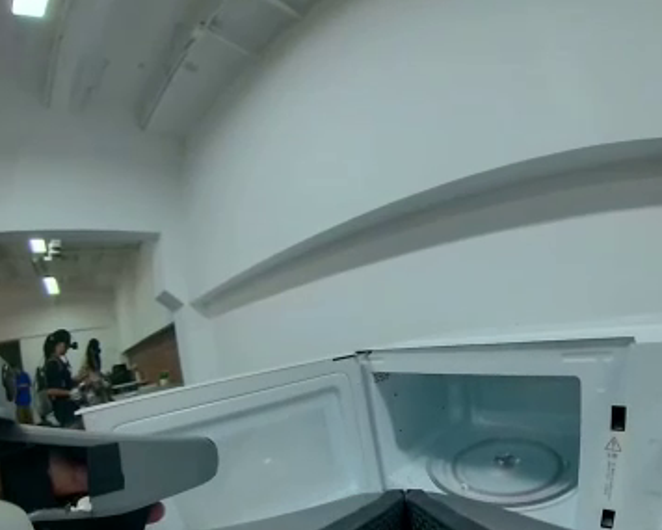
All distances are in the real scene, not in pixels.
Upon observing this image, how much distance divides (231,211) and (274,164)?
0.498 meters

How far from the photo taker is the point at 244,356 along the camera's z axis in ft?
6.664

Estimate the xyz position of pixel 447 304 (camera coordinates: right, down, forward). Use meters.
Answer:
(0.435, 0.136, 1.000)

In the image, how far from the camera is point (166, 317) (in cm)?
294.3

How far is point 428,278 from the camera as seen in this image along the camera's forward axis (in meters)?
1.069

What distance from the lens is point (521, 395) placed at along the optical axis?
0.402 metres

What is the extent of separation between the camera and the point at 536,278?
30.72 inches

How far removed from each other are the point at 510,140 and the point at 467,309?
59.5 centimetres

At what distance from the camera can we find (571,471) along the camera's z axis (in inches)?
8.41

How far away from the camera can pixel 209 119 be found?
8.076 ft

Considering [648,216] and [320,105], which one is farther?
[320,105]

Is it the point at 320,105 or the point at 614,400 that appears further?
the point at 320,105

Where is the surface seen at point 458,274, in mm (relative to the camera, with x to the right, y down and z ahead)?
(466, 19, 982)

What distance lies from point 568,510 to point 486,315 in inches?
31.41

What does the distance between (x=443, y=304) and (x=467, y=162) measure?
514 millimetres

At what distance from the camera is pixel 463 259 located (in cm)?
97.4

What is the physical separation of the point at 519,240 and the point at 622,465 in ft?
2.873

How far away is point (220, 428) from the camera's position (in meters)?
0.290

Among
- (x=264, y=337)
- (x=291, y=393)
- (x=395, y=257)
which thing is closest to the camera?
(x=291, y=393)

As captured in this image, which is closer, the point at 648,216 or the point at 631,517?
the point at 631,517

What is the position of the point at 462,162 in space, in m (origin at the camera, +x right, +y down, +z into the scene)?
(0.407, -0.356, 0.874)

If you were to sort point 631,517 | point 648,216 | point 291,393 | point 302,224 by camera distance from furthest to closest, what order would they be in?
point 302,224 > point 648,216 > point 291,393 > point 631,517

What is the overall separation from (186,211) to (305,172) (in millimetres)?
1618
